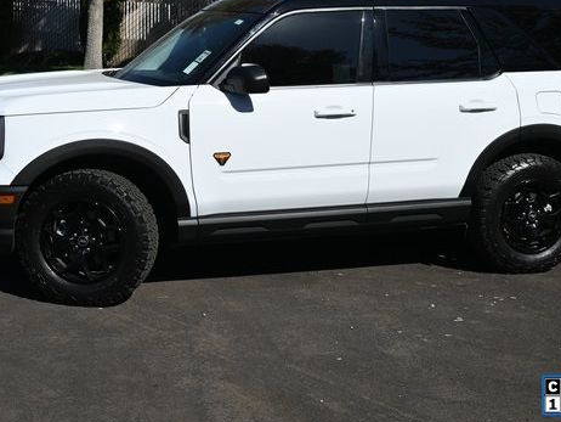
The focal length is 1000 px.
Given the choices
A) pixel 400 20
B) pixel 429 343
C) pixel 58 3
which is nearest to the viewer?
pixel 429 343

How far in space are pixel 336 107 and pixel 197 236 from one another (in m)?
1.19

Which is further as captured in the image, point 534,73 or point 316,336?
point 534,73

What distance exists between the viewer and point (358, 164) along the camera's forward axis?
6395mm

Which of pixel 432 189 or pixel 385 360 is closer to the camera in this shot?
pixel 385 360

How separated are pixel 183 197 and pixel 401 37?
5.94 feet

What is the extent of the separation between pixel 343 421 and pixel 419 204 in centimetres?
245

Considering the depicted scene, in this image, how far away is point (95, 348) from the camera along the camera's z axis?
533 centimetres

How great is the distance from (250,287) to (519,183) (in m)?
1.97

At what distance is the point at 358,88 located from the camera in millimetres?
6378

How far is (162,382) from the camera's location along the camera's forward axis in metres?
4.86

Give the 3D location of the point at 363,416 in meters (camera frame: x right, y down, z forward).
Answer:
(0.37, 0.92, 4.51)

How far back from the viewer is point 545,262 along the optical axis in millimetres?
7008

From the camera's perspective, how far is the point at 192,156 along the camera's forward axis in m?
6.07

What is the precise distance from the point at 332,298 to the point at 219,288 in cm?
75

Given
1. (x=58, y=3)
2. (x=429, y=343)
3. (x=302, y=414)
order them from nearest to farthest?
(x=302, y=414)
(x=429, y=343)
(x=58, y=3)

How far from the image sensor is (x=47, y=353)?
524 centimetres

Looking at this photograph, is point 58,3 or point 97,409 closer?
point 97,409

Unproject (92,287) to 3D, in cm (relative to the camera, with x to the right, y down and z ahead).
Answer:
(-114, 46, 604)

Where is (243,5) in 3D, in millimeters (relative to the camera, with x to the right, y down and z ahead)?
(-251, -1393, 6746)

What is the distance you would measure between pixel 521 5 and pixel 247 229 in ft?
8.21

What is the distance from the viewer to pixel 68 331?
220 inches

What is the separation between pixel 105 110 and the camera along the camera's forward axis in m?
5.92
